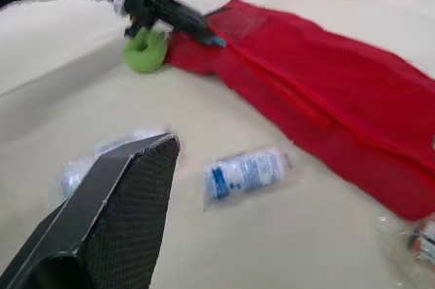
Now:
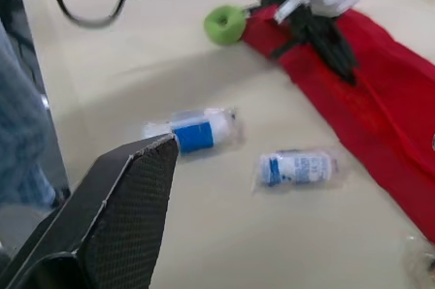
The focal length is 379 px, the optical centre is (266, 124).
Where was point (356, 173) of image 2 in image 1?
[312, 165]
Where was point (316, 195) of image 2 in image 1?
[272, 198]
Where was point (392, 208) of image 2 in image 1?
[357, 194]
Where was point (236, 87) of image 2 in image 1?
[170, 106]
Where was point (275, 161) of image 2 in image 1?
[218, 170]
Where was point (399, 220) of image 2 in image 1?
[367, 204]
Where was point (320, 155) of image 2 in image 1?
[268, 153]
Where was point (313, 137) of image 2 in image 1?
[259, 139]
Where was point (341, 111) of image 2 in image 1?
[285, 106]
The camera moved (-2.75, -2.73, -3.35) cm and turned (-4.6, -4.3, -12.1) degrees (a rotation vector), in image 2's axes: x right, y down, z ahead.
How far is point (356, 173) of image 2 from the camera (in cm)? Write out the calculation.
Match in image 1: (312, 165)
Lens distortion: small
With the camera's turn undone = (312, 165) rotated by (4.6, 4.3, 12.1) degrees = (334, 147)
Parallax in y = 147 − 173 = -26 px
Pixels from centre = 147 − 124 = 23 px
Depth = (focal length × move down − pixels from centre × move ahead) ÷ parallax = (379 × (-2.73) − 23 × (-3.35)) ÷ (-26) = (-1034.67 − (-77.05)) ÷ (-26) = -957.62 ÷ (-26) = 36.8 cm
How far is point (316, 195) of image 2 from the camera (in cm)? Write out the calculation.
Match in image 1: (272, 198)
Lens distortion: small
With the camera's turn undone = (272, 198) rotated by (4.6, 4.3, 12.1) degrees = (288, 170)
Parallax in x = 288 − 316 = -28 px
Pixels from centre = 288 − 266 = 22 px
Depth = (focal length × move right − pixels from centre × move ahead) ÷ parallax = (379 × (-2.75) − 22 × (-3.35)) ÷ (-28) = (-1042.25 − (-73.7)) ÷ (-28) = -968.55 ÷ (-28) = 34.6 cm
